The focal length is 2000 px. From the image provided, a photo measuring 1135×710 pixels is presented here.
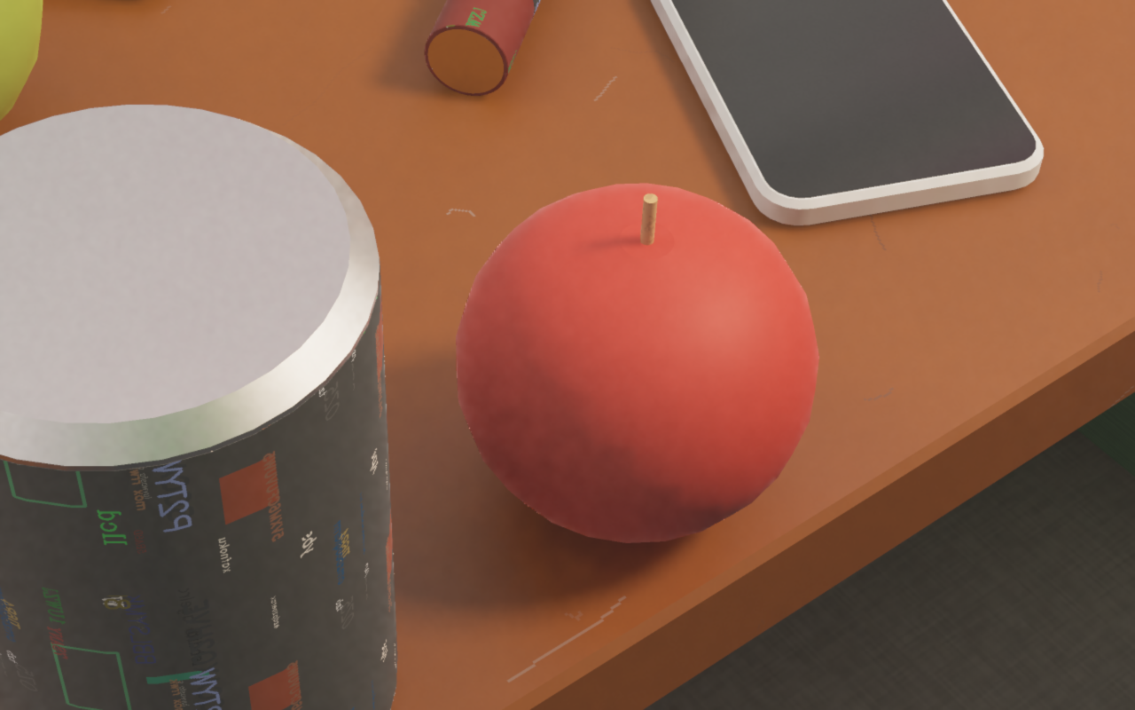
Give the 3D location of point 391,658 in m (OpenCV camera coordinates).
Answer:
(-0.031, 0.053, 0.352)

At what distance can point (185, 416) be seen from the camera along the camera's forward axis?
0.876ft

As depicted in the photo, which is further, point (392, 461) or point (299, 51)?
point (299, 51)

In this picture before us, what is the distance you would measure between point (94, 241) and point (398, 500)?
12.4 cm

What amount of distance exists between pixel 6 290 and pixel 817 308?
0.683 ft

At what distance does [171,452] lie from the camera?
10.49 inches

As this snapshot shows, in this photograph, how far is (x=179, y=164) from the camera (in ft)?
0.99

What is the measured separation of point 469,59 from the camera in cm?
47.8

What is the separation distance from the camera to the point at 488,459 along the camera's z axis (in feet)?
1.23

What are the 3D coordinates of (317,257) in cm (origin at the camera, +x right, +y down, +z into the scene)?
(-3.6, -1.4, 28.8)

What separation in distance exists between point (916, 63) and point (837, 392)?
0.348ft

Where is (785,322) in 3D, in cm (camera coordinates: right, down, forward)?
(3.9, -0.6, 36.3)

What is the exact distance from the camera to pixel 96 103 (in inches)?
18.89

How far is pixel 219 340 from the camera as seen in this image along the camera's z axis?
0.905 feet

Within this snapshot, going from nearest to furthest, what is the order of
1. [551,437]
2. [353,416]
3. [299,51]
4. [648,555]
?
1. [353,416]
2. [551,437]
3. [648,555]
4. [299,51]

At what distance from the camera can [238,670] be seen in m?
0.30

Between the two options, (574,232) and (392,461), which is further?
(392,461)

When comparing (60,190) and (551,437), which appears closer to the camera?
(60,190)

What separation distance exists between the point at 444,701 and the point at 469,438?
0.06 meters

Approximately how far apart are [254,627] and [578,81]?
226 mm

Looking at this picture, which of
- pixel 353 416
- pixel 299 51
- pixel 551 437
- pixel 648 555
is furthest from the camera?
pixel 299 51

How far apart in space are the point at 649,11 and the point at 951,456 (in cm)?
15.5

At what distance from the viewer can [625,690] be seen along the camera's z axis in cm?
39.0
